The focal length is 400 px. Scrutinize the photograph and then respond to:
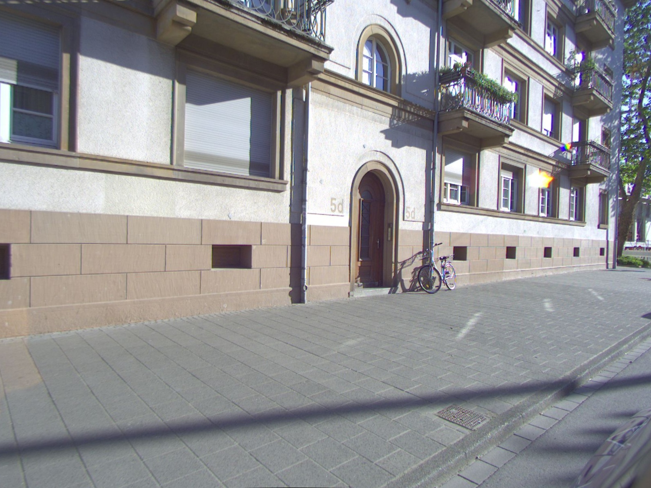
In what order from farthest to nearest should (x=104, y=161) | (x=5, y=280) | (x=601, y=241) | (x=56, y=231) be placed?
(x=601, y=241) > (x=104, y=161) > (x=56, y=231) > (x=5, y=280)

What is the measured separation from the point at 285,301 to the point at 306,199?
200 centimetres

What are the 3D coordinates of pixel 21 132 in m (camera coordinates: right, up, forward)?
(-4.06, 1.44, 5.09)

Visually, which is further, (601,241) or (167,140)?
(601,241)

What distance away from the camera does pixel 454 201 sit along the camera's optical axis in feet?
41.3

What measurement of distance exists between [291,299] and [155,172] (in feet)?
11.4

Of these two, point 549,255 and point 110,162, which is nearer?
point 110,162

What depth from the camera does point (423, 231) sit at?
11.1m

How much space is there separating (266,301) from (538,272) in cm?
1309

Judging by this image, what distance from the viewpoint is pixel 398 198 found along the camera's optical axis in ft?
33.8

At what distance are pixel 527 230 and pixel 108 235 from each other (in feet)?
48.4

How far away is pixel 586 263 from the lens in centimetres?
2060

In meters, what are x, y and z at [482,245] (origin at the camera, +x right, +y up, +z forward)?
(5.03, -0.02, 13.43)

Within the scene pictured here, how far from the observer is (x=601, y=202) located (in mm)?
22106

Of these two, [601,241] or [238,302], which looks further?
[601,241]

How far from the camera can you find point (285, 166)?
25.5 ft

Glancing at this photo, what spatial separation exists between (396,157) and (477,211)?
4.33m

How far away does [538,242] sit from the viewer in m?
16.5

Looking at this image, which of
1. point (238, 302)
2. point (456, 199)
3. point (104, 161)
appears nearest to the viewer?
point (104, 161)

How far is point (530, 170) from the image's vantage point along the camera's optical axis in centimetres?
1588

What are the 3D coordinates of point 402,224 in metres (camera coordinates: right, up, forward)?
(1.96, 0.48, 10.50)

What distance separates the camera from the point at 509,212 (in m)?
14.6

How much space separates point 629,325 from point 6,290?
9745mm
